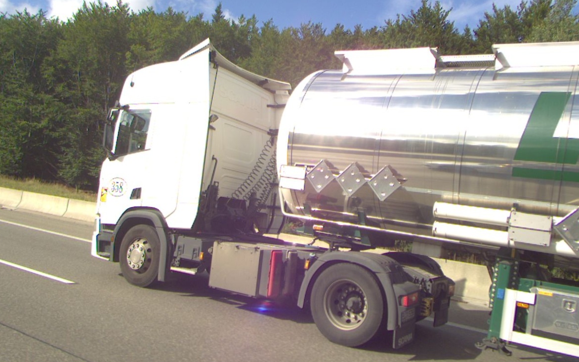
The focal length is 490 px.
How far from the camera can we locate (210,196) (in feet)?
23.5

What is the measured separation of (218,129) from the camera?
285 inches

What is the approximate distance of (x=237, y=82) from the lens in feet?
23.6

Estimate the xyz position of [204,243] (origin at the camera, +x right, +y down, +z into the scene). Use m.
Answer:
(-1.22, 0.87, 7.04)

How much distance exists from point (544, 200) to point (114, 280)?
6562 millimetres

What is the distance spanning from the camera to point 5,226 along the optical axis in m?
14.4

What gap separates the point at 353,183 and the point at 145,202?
4004 mm

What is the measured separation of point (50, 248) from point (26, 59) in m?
61.5

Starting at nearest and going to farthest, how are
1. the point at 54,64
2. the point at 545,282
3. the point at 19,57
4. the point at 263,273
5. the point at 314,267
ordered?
the point at 545,282 → the point at 314,267 → the point at 263,273 → the point at 54,64 → the point at 19,57

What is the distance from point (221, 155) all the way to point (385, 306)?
3.15 metres

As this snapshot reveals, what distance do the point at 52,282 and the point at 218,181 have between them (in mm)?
2950

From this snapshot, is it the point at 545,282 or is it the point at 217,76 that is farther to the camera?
the point at 217,76

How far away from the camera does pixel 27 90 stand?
6085 cm

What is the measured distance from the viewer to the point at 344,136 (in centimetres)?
613

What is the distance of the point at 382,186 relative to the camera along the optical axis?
5769 mm

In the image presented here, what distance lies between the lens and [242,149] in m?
6.95

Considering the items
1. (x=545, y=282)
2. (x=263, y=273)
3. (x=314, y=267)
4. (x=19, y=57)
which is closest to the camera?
(x=545, y=282)

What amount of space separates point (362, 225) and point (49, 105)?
202ft

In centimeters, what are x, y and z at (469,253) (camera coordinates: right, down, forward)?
(228, 88, 609)

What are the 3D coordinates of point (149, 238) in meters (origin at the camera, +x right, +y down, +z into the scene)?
(-2.20, 0.88, 7.68)

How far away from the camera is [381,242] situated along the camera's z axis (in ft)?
21.2

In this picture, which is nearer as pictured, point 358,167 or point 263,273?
point 358,167

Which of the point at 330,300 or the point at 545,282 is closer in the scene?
the point at 545,282
